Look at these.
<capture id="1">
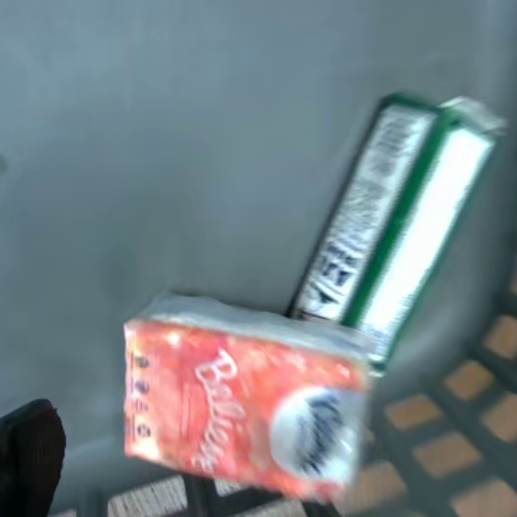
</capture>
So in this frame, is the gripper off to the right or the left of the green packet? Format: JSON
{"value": "left"}
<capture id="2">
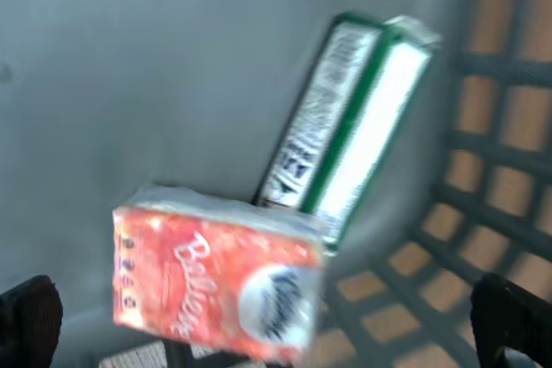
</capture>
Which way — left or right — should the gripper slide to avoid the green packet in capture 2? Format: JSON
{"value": "left"}
